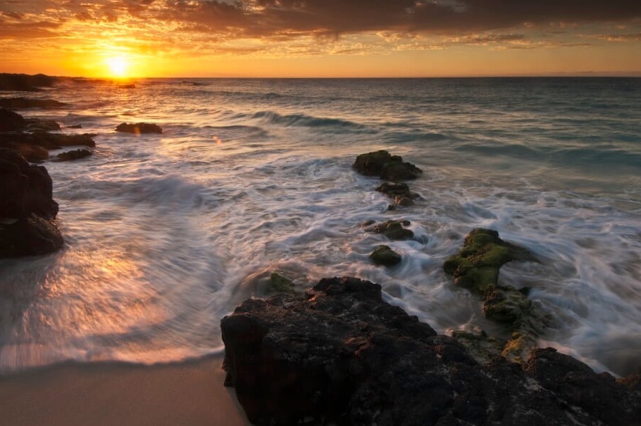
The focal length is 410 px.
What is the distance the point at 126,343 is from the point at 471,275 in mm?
4312

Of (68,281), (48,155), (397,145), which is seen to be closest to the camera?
(68,281)

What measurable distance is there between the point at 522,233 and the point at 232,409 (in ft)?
20.1

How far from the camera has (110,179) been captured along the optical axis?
10944 millimetres

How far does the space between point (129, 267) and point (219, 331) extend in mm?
2136

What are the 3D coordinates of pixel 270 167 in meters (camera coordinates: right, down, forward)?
(-1.59, -1.44, 13.17)

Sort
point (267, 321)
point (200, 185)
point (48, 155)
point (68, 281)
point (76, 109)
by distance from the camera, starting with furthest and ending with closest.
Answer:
point (76, 109) → point (48, 155) → point (200, 185) → point (68, 281) → point (267, 321)

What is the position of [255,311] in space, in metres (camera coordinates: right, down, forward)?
(-0.53, 0.81, 3.37)

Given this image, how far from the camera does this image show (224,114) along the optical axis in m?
31.9

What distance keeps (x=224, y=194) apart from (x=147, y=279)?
4.73 meters

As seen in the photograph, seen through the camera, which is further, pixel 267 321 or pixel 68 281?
pixel 68 281

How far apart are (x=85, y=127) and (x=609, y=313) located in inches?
999

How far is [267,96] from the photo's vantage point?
52.7m

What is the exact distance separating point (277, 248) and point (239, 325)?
3.67 meters

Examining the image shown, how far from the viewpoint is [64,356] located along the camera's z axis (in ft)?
12.8

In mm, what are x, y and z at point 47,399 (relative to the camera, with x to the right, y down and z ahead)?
(-2265, 1544, 3377)

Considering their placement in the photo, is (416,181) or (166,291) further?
(416,181)

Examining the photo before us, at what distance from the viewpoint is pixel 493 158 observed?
48.6ft

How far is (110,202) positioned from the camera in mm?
9096

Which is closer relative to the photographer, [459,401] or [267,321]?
[459,401]

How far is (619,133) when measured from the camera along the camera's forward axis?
20055 mm

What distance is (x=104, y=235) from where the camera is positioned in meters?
7.02

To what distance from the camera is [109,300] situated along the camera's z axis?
4935mm
